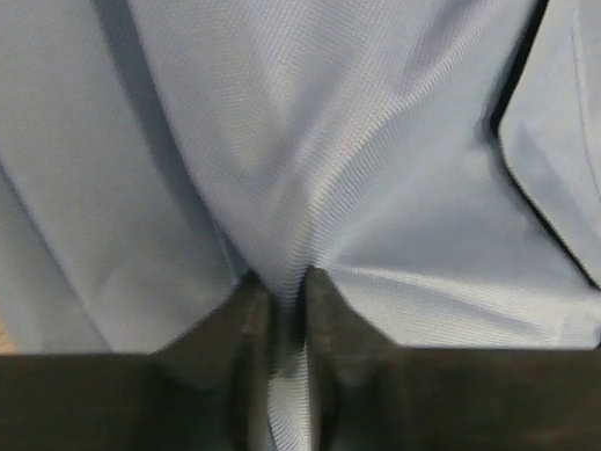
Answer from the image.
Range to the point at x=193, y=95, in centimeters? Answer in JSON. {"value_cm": 14.2}
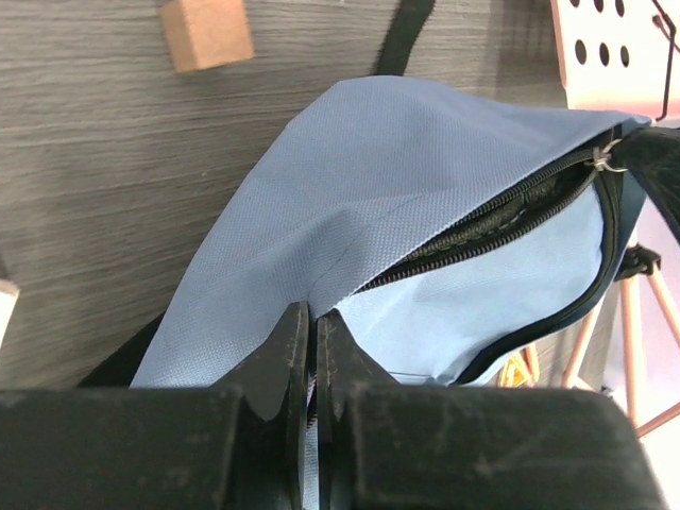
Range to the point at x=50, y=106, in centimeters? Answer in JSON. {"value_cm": 19.4}
